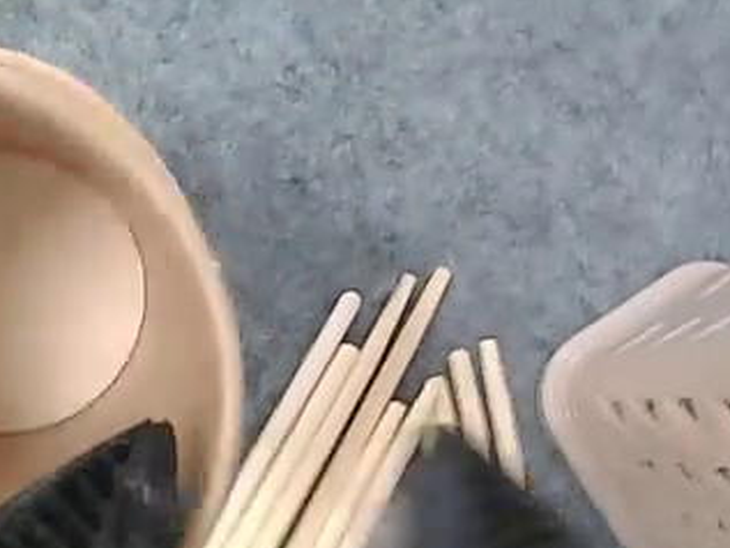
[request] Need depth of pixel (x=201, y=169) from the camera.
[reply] I'd estimate 27.7 centimetres.
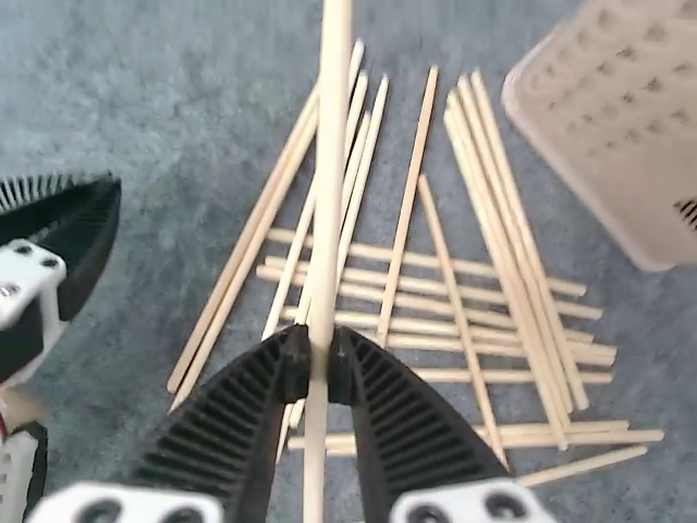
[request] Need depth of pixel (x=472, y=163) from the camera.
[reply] I'd estimate 28.2 centimetres.
